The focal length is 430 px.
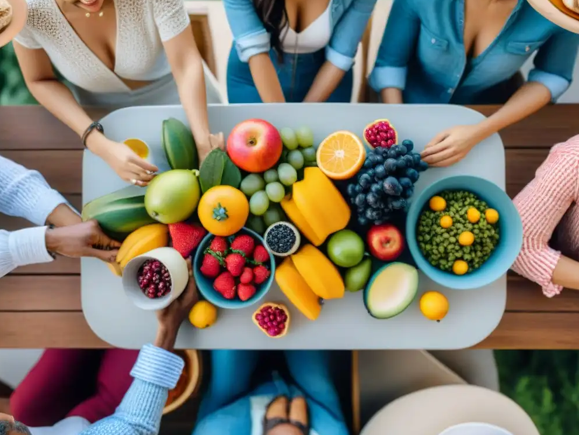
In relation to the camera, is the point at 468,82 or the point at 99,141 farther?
the point at 468,82

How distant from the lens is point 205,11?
1.47 meters

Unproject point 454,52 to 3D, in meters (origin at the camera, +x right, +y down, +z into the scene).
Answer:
(0.44, -0.44, 1.13)

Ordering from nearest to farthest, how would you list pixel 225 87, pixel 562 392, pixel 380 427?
pixel 380 427, pixel 562 392, pixel 225 87

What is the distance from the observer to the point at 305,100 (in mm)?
1291

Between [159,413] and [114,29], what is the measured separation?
0.92 meters

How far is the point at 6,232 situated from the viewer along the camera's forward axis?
1002mm

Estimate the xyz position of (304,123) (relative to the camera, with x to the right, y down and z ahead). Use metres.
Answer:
(0.04, -0.23, 1.03)

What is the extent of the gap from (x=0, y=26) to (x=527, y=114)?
47.5 inches

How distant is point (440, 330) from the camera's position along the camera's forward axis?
101cm

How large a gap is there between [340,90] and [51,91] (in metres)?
0.84

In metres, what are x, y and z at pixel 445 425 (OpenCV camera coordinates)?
(0.40, 0.53, 1.08)

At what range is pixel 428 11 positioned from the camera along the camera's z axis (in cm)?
107

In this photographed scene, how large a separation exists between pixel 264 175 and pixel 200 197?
5.7 inches

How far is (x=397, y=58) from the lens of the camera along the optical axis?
3.96 feet

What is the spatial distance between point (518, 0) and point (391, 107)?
0.38 m

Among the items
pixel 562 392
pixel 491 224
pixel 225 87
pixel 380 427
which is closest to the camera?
pixel 491 224

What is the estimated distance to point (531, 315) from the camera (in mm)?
1137

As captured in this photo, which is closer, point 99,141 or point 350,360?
point 99,141

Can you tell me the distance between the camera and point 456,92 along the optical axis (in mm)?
1327

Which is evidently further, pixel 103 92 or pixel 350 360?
pixel 350 360

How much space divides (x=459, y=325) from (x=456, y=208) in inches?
11.9

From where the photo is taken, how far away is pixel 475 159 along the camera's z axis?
1039 mm
